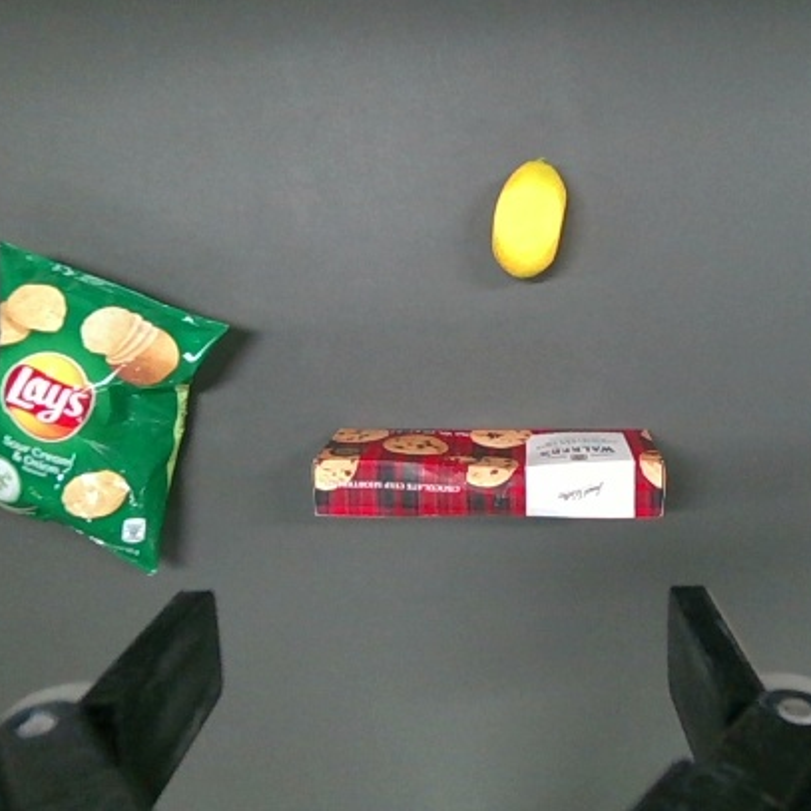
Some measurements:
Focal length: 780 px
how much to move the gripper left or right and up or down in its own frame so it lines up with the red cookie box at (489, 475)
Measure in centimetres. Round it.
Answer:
1 cm right and 9 cm down.
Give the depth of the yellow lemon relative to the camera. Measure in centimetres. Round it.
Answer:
53 cm.
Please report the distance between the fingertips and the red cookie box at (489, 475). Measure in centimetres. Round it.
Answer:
35 cm.
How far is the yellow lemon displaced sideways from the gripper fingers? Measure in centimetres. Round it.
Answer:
4 cm right.
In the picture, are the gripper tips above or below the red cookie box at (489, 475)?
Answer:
Below.
